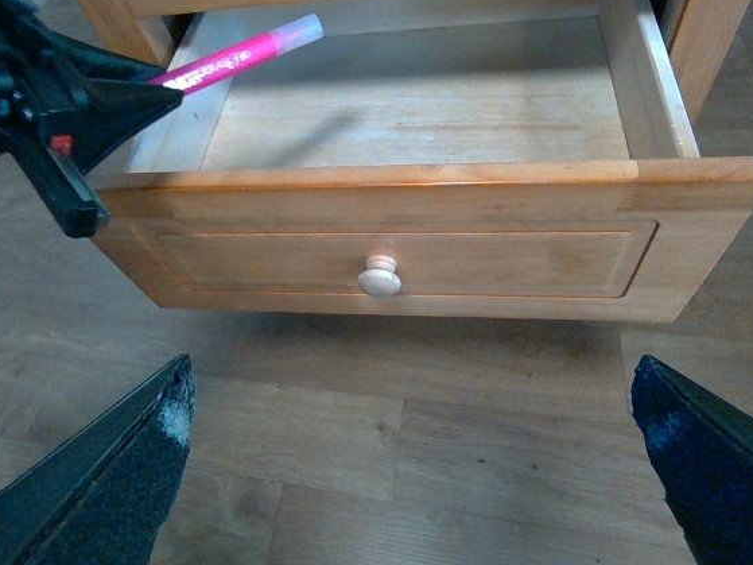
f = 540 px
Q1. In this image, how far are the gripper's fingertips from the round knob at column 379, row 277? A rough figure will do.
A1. roughly 198 millimeters

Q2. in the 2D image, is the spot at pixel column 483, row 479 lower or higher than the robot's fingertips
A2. lower

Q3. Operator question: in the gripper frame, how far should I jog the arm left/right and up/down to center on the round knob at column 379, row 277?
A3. 3 millimeters to the right, then 94 millimeters down

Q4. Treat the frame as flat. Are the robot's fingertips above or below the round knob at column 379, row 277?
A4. below

